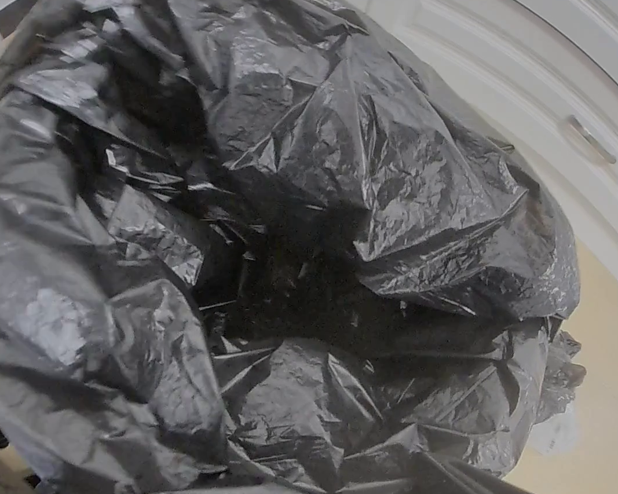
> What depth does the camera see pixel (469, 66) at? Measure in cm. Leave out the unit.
43.0
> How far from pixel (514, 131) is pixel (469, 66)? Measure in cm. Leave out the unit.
12.9
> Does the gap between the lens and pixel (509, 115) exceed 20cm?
Yes.
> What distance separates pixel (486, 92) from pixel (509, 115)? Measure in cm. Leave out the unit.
5.4
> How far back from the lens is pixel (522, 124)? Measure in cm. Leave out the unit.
44.5
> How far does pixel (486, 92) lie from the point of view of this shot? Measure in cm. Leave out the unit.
44.4
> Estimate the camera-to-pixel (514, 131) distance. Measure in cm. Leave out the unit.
46.4
